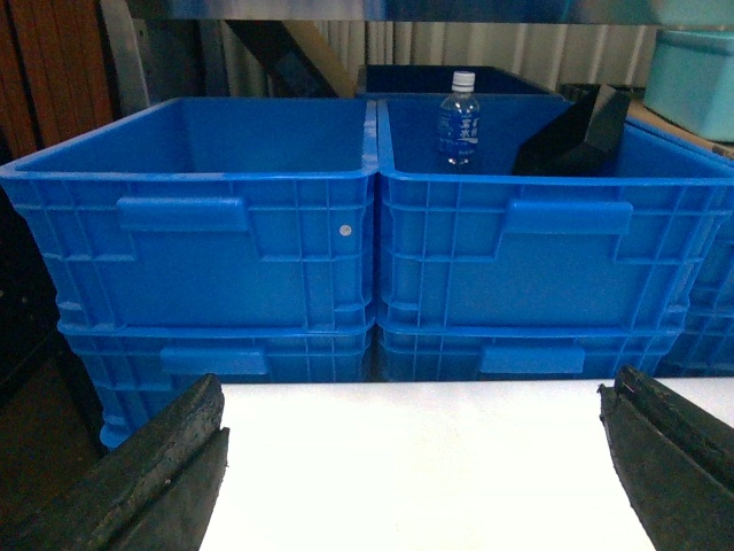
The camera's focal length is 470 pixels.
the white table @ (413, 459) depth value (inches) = 15.1
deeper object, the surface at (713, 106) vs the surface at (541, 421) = surface at (713, 106)
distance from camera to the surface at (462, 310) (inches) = 17.4
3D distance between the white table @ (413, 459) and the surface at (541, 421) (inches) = 5.0
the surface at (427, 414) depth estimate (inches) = 16.8
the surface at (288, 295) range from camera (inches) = 16.6
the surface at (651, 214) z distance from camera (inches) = 15.2
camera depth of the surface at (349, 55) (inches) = 64.6
